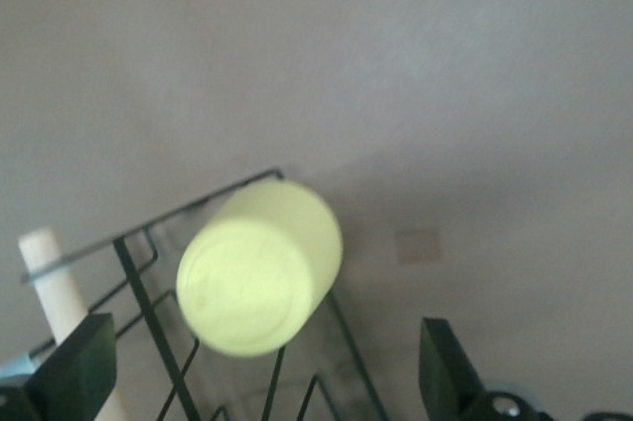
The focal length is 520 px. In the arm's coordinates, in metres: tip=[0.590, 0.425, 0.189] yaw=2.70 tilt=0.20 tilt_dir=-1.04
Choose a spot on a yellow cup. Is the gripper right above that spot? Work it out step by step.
Yellow cup: pixel (259, 267)
Spot straight below the gripper: (294, 294)
Gap right in the picture ≈ -0.014 m
Gap up in the picture ≈ 0.010 m
Picture right, in the arm's axes = (cos(yaw), sin(yaw)) = (cos(2.70), sin(2.70)) = (-0.904, 0.427)
Picture up, in the arm's axes = (-sin(yaw), cos(yaw)) = (-0.427, -0.904)
Move = gap right × picture right + gap up × picture up = -0.014 × (-0.904, 0.427) + 0.010 × (-0.427, -0.904) = (0.008, -0.015) m
Target = tip + move = (0.590, 0.425) + (0.008, -0.015) = (0.598, 0.410) m
Distance to move = √(0.008² + (-0.015)²) = 0.017 m
Lined up (within 0.02 m)? 0.017 < 0.02, so yes
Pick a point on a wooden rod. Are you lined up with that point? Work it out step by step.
Wooden rod: pixel (62, 296)
Spot straight below the gripper: (294, 294)
Gap right in the picture ≈ -0.082 m
Gap up in the picture ≈ 0.003 m
Picture right, in the arm's axes = (cos(yaw), sin(yaw)) = (cos(2.70), sin(2.70)) = (-0.904, 0.427)
Picture up, in the arm's axes = (-sin(yaw), cos(yaw)) = (-0.427, -0.904)
Move = gap right × picture right + gap up × picture up = -0.082 × (-0.904, 0.427) + 0.003 × (-0.427, -0.904) = (0.073, -0.038) m
Target = tip + move = (0.590, 0.425) + (0.073, -0.038) = (0.663, 0.387) m
Distance to move = √(0.073² + (-0.038)²) = 0.082 m
Lined up (within 0.02 m)? 0.082 ≥ 0.02, so no
